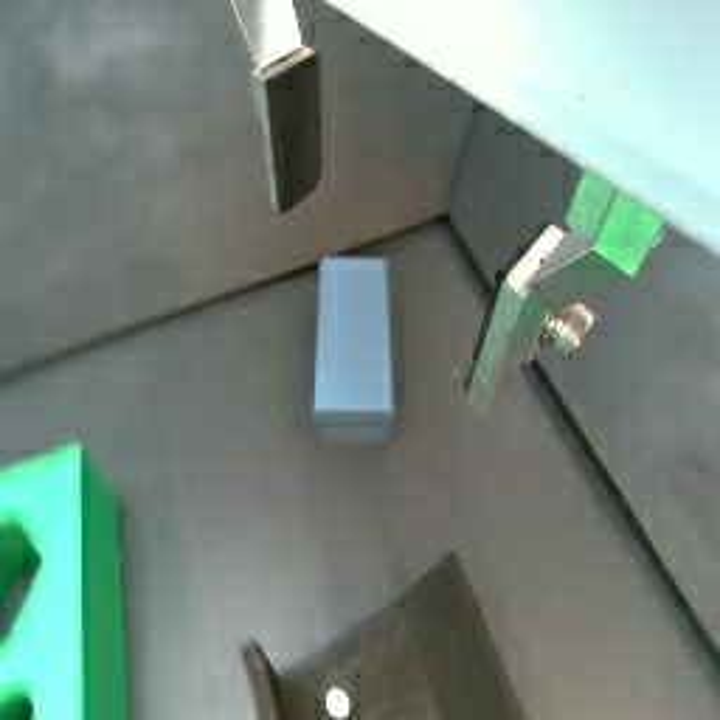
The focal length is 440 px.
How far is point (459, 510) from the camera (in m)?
0.275
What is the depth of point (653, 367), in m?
0.269
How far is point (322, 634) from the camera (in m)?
0.242
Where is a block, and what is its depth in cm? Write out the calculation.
Location: (352, 352)
Endpoints: (316, 351), (389, 351)
Size in the image = 389 − 316 = 73 px
True size ≈ 4.8 cm
Distance = focal length × true size ÷ size in the image = 440 × 4.8 ÷ 73 = 28.9 cm
